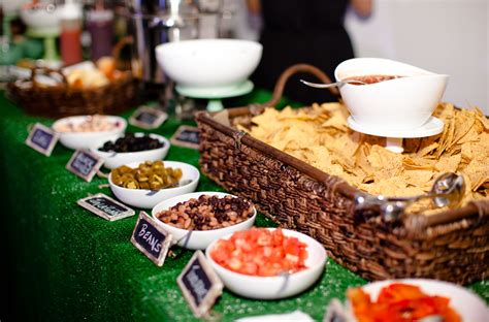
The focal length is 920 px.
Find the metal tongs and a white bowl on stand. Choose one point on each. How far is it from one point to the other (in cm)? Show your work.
Metal tongs: pixel (398, 205), depth ≈ 114.7 cm
White bowl on stand: pixel (391, 99), depth ≈ 136.2 cm
Gap across the image ≈ 14.9 cm
Depth gap = 136.2 - 114.7 = 21.5 cm
Distance = sqrt(gap across the image^2 + depth gap^2) = sqrt(14.9^2 + 21.5^2) = 26.2 cm
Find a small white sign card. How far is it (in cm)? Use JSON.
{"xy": [199, 285], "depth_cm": 118.3}
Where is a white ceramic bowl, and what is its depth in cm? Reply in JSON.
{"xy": [274, 282], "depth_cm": 115.9}
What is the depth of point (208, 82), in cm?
184.1
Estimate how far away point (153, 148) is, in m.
1.718
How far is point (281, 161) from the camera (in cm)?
135.8
